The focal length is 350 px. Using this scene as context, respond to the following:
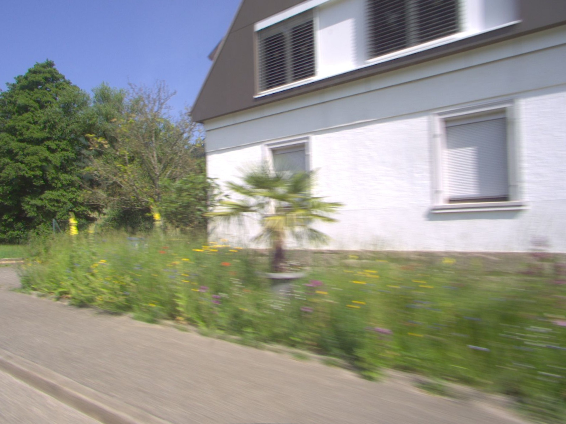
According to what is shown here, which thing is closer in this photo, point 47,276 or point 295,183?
point 295,183

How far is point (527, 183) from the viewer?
19.5 feet

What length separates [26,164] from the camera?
35.3 meters

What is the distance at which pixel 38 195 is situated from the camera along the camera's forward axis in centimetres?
3732

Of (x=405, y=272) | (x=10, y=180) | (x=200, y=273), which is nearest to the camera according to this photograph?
(x=405, y=272)

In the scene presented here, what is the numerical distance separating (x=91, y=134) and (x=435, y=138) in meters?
14.0

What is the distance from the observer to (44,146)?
3607cm

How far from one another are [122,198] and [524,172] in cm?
1708

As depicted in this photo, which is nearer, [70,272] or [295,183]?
[295,183]

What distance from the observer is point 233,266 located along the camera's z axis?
16.4 feet

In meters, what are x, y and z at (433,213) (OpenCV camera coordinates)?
(2.79, 0.04, 6.66)

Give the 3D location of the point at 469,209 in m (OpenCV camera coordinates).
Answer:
(3.26, -0.04, 6.33)

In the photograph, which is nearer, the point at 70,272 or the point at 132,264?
the point at 132,264

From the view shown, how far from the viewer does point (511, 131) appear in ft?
20.0

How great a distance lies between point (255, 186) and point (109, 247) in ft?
9.68

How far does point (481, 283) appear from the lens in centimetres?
474

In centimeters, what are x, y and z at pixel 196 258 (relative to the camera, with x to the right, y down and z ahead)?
(-143, 73, 558)

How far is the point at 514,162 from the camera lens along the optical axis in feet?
19.9

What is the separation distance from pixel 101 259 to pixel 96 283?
72 cm

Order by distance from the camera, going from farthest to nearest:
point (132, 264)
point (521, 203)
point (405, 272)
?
point (521, 203)
point (132, 264)
point (405, 272)

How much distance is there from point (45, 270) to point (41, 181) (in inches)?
1604

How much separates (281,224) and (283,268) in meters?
1.15

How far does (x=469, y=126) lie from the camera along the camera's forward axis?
6.52m
